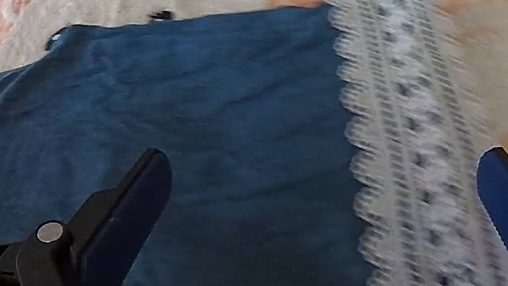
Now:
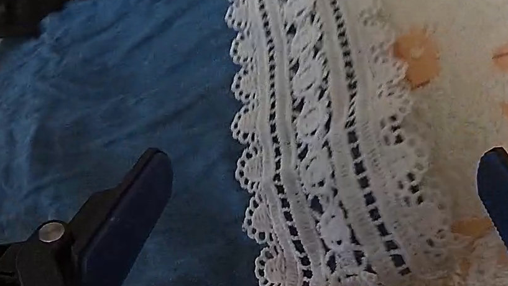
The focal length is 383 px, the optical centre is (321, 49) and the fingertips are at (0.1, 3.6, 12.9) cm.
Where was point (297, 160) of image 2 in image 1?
[426, 243]
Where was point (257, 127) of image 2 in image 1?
[385, 211]
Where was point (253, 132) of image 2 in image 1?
[380, 215]
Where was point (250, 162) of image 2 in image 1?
[382, 242]
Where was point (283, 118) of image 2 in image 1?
[414, 207]
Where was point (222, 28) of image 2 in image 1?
[335, 108]
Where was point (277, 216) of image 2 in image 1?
out of view
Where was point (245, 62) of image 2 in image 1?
[369, 148]
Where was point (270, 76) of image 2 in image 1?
[395, 166]
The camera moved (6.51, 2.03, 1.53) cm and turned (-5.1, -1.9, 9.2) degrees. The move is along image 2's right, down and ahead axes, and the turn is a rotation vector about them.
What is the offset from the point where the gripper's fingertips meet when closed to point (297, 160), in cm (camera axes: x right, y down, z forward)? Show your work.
In image 1: (426, 243)
Lens distortion: too large to triangulate
Depth by eye ≈ 12.4 cm
Right of the camera = (x − centre x) × depth ÷ focal length = (297 − 321) × 12.4 ÷ 383 = -0.8 cm
Down from the camera = (y − centre y) × depth ÷ focal length = (160 − 49) × 12.4 ÷ 383 = 3.6 cm
From the fingertips = (right, down, depth) − fingertips = (-0.8, 3.6, 12.4) − (0.1, 3.6, 12.9) = (-0.9, 0.0, -0.5) cm
Between the fingers? yes
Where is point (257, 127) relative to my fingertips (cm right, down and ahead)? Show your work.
In image 1: (385, 211)
Lens distortion: large, but it mostly cancels out here
Corrected for the turn = (385, 211) rotated by (5.1, 1.9, -9.2) degrees = (418, 160)
Shift in x = 418 − 257 = 161 px
Pixels from centre = 418 − 321 = 97 px
Depth = (focal length × move right − pixels from centre × move ahead) ÷ shift = (383 × 6.51 − 97 × 1.53) ÷ 161 = (2493.33 − 148.41) ÷ 161 = 2344.92 ÷ 161 = 14.6 cm
Right of the camera = (x − centre x) × depth ÷ focal length = (257 − 321) × 14.6 ÷ 383 = -2.4 cm
Down from the camera = (y − centre y) × depth ÷ focal length = (127 − 49) × 14.6 ÷ 383 = 3.0 cm
From the fingertips = (right, down, depth) − fingertips = (-2.4, 3.0, 14.6) − (0.1, 3.6, 12.9) = (-2.5, -0.6, 1.7) cm
Between the fingers? no
